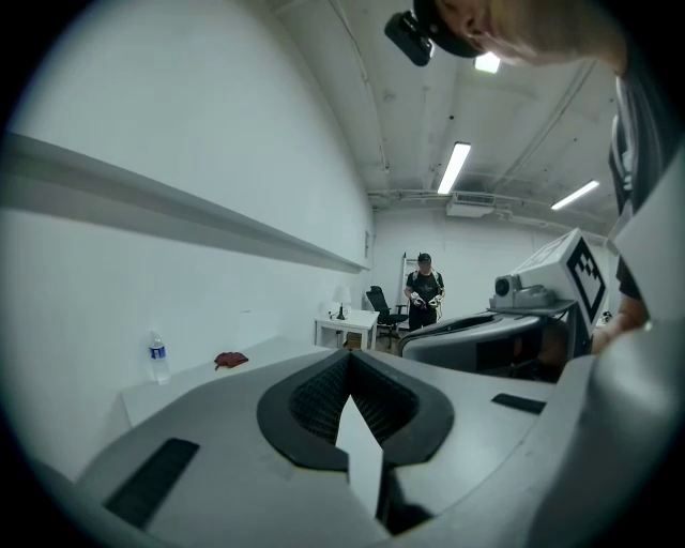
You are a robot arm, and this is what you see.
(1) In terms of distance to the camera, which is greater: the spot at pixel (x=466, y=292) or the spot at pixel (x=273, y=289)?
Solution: Farther: the spot at pixel (x=466, y=292)
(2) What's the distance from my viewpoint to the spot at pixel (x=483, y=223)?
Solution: Maybe 302 centimetres.
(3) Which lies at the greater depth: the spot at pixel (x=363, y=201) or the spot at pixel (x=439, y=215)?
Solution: That's the spot at pixel (x=439, y=215).
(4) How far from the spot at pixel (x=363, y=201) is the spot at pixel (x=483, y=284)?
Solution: Approximately 322 centimetres.
